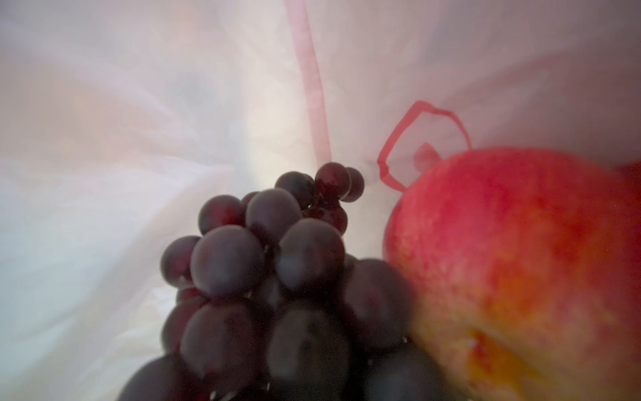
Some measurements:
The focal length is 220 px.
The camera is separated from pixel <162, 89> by 28 cm.
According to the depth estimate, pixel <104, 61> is 24 cm from the camera.
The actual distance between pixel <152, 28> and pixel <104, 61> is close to 6 cm.
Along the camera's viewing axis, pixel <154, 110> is 29 cm out.
